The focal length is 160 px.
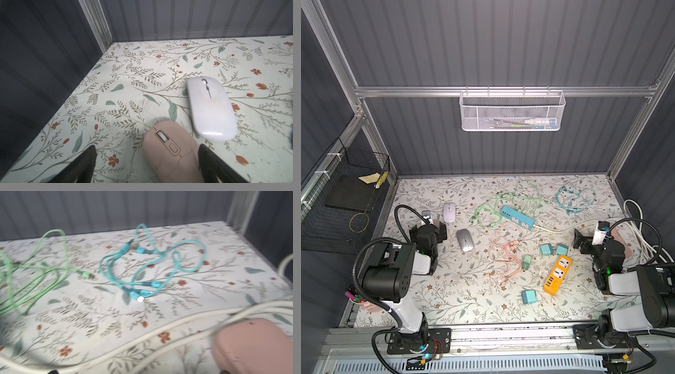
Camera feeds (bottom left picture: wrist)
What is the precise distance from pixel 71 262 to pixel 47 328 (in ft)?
0.52

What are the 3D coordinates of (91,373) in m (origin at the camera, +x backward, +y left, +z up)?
(-0.173, 0.063, -0.097)

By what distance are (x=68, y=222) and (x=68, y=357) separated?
0.39 meters

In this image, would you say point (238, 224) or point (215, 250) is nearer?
point (215, 250)

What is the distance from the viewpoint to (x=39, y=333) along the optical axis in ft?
0.70

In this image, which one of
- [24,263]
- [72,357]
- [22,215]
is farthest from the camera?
[22,215]

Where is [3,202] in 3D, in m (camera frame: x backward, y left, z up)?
(-0.414, 0.381, 0.197)

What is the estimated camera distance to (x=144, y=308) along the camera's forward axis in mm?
240

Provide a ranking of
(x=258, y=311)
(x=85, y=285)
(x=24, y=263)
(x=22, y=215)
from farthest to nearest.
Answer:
(x=22, y=215)
(x=24, y=263)
(x=85, y=285)
(x=258, y=311)

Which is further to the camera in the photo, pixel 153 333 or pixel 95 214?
pixel 95 214

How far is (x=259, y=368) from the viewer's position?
0.481 ft

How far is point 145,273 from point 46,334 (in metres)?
0.18

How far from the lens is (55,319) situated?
0.23 meters

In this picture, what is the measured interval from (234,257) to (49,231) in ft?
1.59

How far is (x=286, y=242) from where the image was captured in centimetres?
33.8

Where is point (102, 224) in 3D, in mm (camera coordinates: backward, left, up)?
(-469, 132, 160)

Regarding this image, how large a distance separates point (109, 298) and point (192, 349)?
14.3 centimetres

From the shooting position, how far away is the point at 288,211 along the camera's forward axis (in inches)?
13.08

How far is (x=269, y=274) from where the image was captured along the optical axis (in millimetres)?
284

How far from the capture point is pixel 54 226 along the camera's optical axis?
463 mm

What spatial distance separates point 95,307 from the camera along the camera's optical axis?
0.24 meters

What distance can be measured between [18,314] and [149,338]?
0.21m

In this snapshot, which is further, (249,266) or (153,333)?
(249,266)
